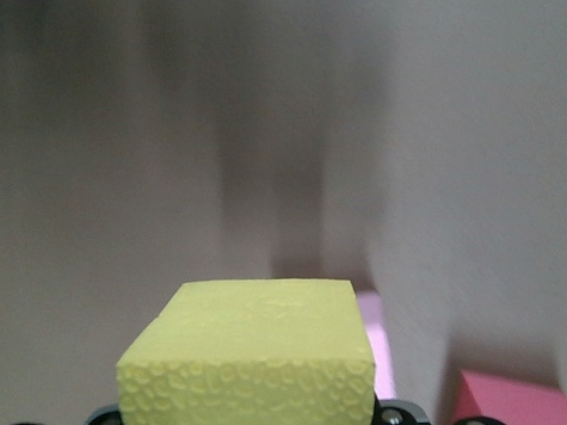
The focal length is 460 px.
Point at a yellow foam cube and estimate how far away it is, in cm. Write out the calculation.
Position in the image: (246, 386)
Edge pixels: (118, 383), (373, 383)
Size in the image = 373 − 118 = 255 px
Real size ≈ 5.8 cm
Depth = focal length × real size ÷ size in the image = 460 × 5.8 ÷ 255 = 10.5 cm
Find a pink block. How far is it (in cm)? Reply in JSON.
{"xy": [540, 413], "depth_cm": 24.4}
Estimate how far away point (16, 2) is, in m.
0.300
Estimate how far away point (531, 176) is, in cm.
26.4
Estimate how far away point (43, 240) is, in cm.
31.4
